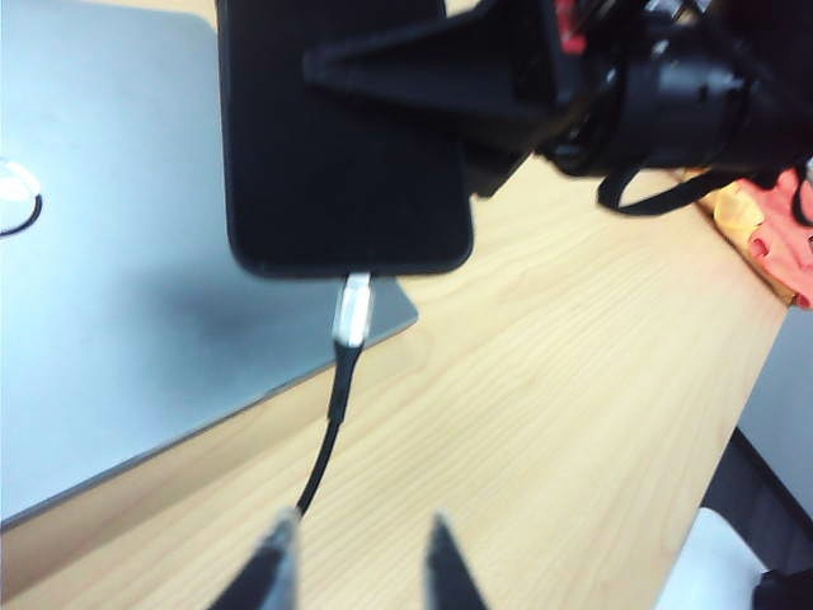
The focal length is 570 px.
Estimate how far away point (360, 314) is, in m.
0.185
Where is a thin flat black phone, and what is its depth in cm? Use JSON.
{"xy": [338, 127], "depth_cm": 18.9}
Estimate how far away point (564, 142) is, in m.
0.214
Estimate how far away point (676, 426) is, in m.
0.436
